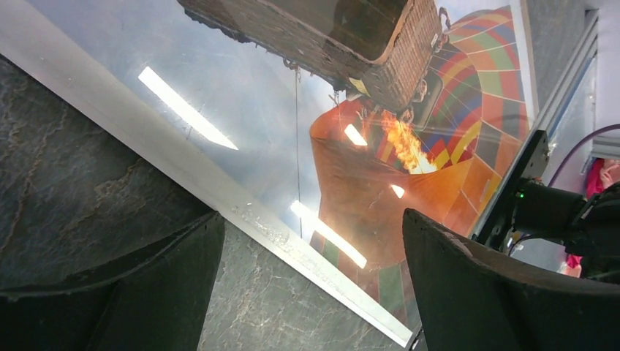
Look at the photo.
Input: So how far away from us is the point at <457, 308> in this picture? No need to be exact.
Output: It's 4 inches away.
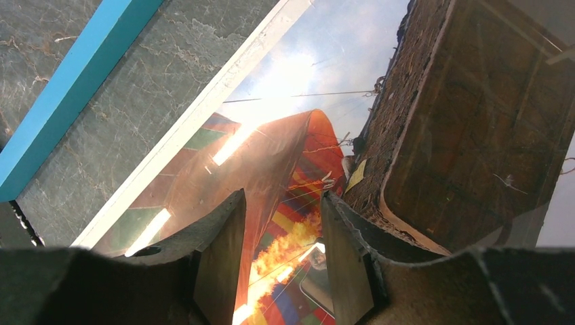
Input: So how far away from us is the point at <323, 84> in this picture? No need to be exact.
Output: It's 6 inches away.
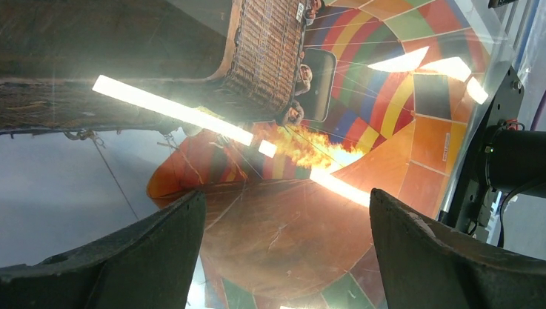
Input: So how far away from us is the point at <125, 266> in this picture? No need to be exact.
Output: It's 3 inches away.
